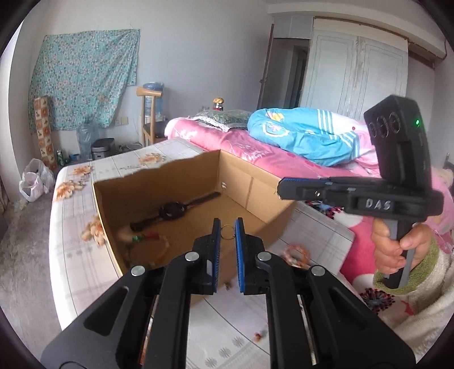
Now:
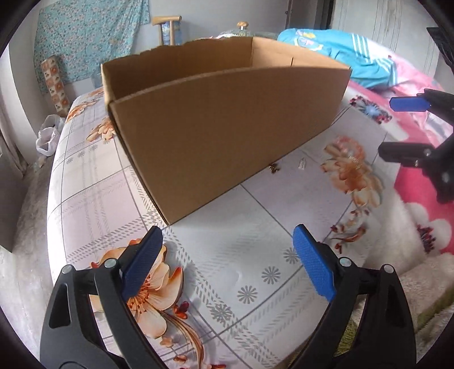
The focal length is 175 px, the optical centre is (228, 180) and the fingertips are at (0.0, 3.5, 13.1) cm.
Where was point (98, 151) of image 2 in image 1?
[94, 254]
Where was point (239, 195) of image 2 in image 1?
[204, 306]
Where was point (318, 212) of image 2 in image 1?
[259, 315]
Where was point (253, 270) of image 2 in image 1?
[213, 349]
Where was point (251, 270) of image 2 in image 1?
[212, 349]
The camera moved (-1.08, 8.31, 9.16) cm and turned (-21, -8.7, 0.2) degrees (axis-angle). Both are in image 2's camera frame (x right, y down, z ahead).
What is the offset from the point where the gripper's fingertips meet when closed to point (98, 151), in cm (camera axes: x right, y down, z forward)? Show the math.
In image 1: (94, 254)
Lens distortion: too large to triangulate
Estimated depth ≈ 20.5 cm
Right of the camera ≈ -19.3 cm
Down from the camera ≈ -4.4 cm
From the fingertips = (right, down, depth) - fingertips = (-19.3, -4.4, 20.5) - (0.0, 3.5, 13.1) = (-19.3, -7.9, 7.4) cm
Between the fingers? no
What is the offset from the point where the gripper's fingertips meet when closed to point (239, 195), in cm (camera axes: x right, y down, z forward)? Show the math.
In image 1: (204, 306)
Lens distortion: too large to triangulate
Estimated depth ≈ 16.8 cm
Right of the camera = (x - centre x) · depth / focal length = (239 - 228) · 16.8 / 175 = 1.1 cm
Down from the camera = (y - centre y) · depth / focal length = (195 - 180) · 16.8 / 175 = 1.4 cm
From the fingertips = (right, down, depth) - fingertips = (1.1, 1.4, 16.8) - (0.0, 3.5, 13.1) = (1.1, -2.1, 3.7) cm
Between the fingers? no
